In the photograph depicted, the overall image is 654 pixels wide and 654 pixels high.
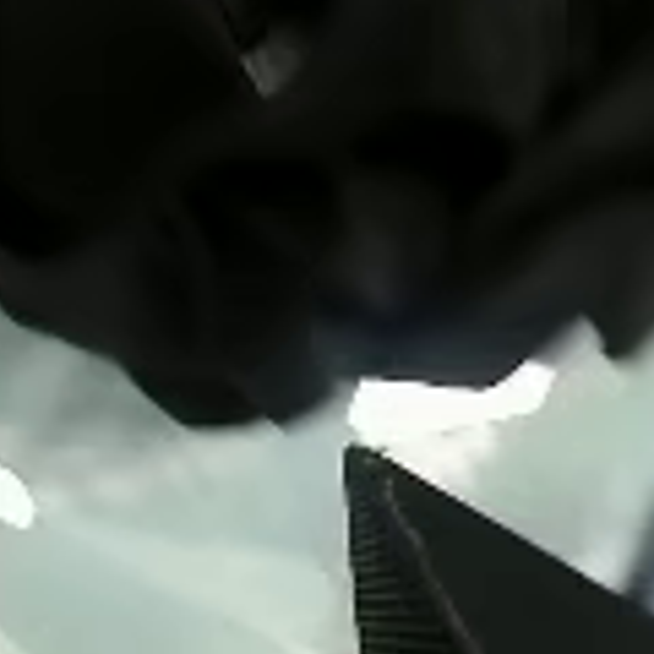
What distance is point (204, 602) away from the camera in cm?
41.1

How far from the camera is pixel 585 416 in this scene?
59.1 centimetres

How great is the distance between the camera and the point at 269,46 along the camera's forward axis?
0.322m

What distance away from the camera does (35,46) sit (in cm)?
27.3

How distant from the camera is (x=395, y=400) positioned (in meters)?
0.455

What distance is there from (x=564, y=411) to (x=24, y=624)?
290mm

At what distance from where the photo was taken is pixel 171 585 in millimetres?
394

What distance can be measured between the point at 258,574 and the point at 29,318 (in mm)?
157

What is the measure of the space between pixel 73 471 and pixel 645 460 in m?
0.395

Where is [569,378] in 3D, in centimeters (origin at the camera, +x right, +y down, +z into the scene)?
(10.1, 2.1, 56.2)

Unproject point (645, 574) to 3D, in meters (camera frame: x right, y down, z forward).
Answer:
(0.171, 0.134, 0.734)

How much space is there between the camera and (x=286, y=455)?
1.370 feet

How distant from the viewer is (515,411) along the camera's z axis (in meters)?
0.534

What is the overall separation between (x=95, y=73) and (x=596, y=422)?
1.219 feet

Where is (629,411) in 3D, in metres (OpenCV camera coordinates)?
(0.138, 0.039, 0.624)

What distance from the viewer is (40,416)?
1.060 ft
